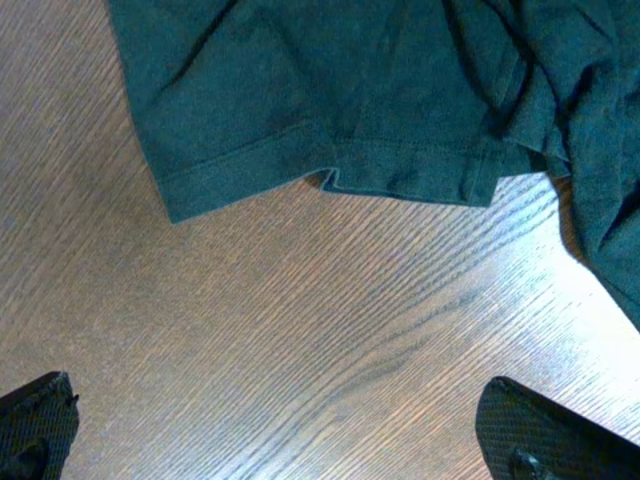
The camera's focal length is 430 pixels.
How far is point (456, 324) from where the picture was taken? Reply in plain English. Along the camera's viewing axis, point (456, 324) is 23 cm out.
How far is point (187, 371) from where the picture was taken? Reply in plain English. Along the camera's viewing axis, point (187, 371) is 24 cm out.
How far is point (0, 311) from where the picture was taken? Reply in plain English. Along the camera's viewing axis, point (0, 311) is 23 cm out.
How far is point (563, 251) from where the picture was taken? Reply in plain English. Along the camera's viewing axis, point (563, 251) is 22 cm out.
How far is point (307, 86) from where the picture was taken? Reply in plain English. Along the camera's viewing axis, point (307, 86) is 20 cm out.
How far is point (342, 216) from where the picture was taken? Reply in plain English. Along the camera's viewing axis, point (342, 216) is 22 cm out.
